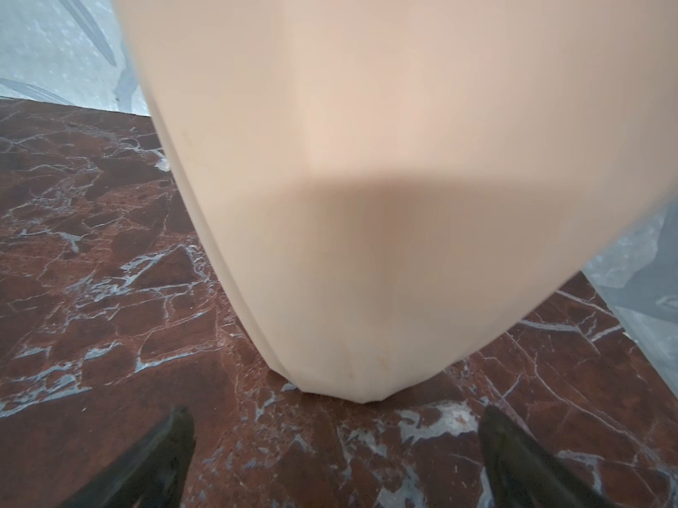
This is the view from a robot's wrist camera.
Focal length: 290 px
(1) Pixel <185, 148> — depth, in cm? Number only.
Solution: 6.6
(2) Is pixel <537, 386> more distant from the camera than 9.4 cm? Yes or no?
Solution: Yes.
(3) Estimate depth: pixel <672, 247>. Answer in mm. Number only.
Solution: 291
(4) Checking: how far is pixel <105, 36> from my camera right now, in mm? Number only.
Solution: 349
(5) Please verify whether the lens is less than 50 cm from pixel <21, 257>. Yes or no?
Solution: Yes.
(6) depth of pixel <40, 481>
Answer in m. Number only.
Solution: 0.130
